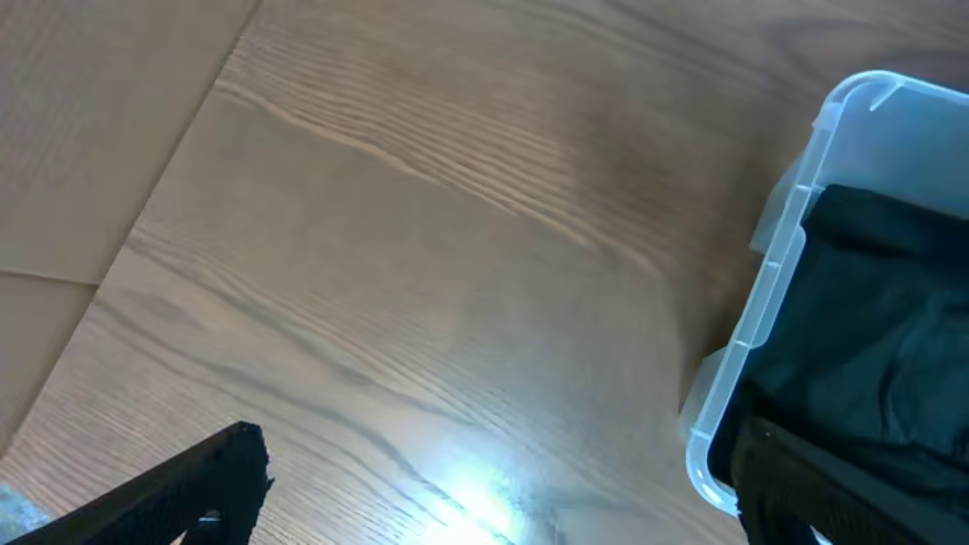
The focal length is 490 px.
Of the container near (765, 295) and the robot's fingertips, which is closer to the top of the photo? the container near (765, 295)
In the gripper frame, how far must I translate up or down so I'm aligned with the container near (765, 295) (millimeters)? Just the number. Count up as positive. -68
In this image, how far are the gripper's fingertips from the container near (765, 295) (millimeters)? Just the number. 257
